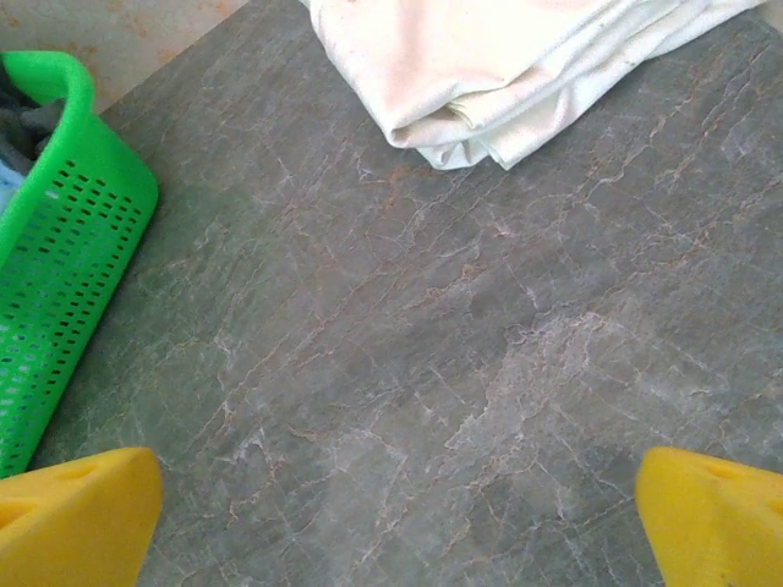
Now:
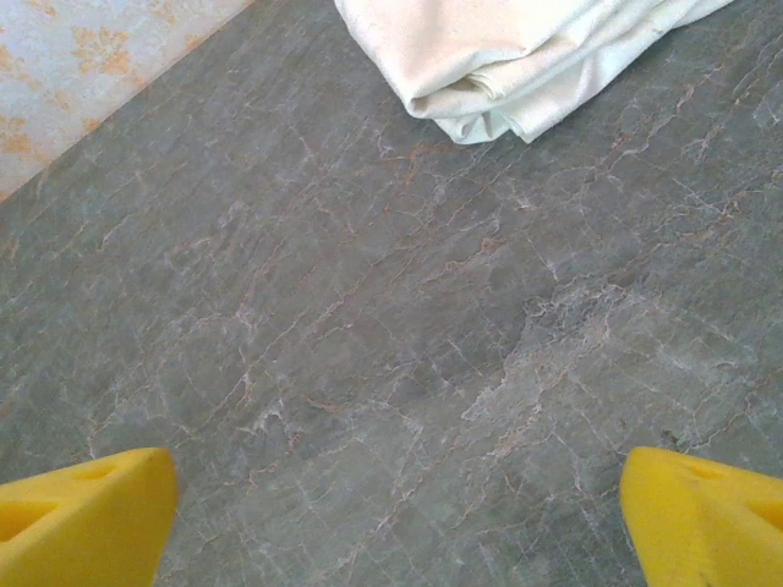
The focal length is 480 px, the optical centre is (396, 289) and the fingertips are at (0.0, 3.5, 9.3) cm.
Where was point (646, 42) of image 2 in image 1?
[619, 73]
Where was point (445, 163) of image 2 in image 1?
[425, 188]
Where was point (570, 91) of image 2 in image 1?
[547, 120]
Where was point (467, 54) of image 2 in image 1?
[447, 85]
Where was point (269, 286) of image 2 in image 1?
[248, 311]
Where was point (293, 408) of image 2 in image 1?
[275, 437]
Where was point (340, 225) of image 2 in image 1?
[320, 249]
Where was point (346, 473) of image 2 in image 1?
[330, 504]
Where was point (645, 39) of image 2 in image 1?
[618, 71]
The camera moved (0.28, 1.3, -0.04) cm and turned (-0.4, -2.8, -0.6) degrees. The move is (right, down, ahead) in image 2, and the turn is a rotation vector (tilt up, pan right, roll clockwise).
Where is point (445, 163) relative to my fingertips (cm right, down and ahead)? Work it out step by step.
In image 1: (425, 188)
Lens distortion: small
Without the rotation = (425, 188) rotated by (0.4, 2.8, 0.6) degrees = (450, 184)
Parallax in y = 184 − 163 = 21 px
Pixels from centre = 184 − 289 = -105 px
Depth = (focal length × move down − pixels from centre × move ahead) / parallax = (480 × 1.3 − (-105) × (-0.04)) / 21 = (624 − 4.2) / 21 = 619.8 / 21 = 29.5 cm
Right of the camera = (x − centre x) × depth / focal length = (445 − 396) × 29.5 / 480 = 3.0 cm
Down from the camera = (y − centre y) × depth / focal length = (163 − 289) × 29.5 / 480 = -7.7 cm
Offset = (right, down, depth) − fingertips = (3.0, -7.7, 29.5) − (0.0, 3.5, 9.3) = (3.0, -11.2, 20.2) cm
If I closed now, would that point be between the fingertips? no
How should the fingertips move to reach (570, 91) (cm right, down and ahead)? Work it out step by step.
In image 1: (547, 120)
Lens distortion: small
Without the rotation = (547, 120) rotated by (0.4, 2.8, 0.6) degrees = (575, 115)
Parallax in y = 115 − 91 = 24 px
Pixels from centre = 115 − 289 = -174 px
Depth = (focal length × move down − pixels from centre × move ahead) / parallax = (480 × 1.3 − (-174) × (-0.04)) / 24 = (624 − 6.96) / 24 = 617.04 / 24 = 25.7 cm
Right of the camera = (x − centre x) × depth / focal length = (570 − 396) × 25.7 / 480 = 9.3 cm
Down from the camera = (y − centre y) × depth / focal length = (91 − 289) × 25.7 / 480 = -10.6 cm
Offset = (right, down, depth) − fingertips = (9.3, -10.6, 25.7) − (0.0, 3.5, 9.3) = (9.3, -14.1, 16.4) cm
If I closed now, would that point be between the fingertips? no
